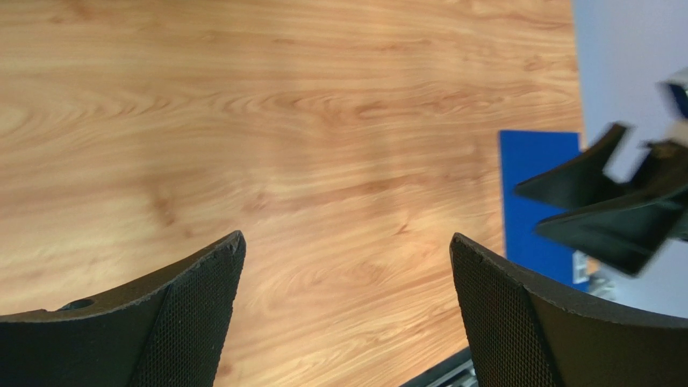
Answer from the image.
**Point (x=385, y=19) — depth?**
Approximately 17.8 in.

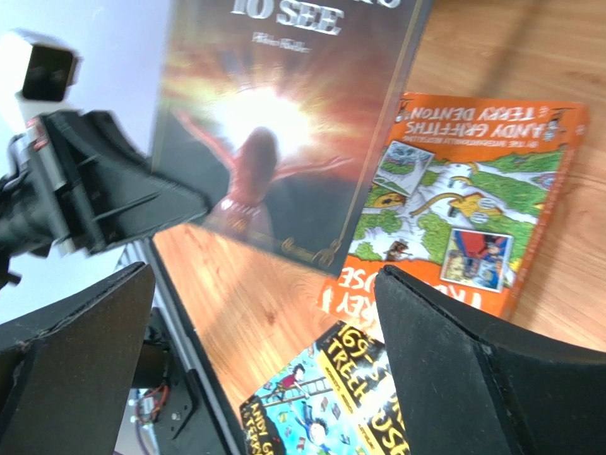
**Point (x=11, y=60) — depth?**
Approximately 10.2 in.

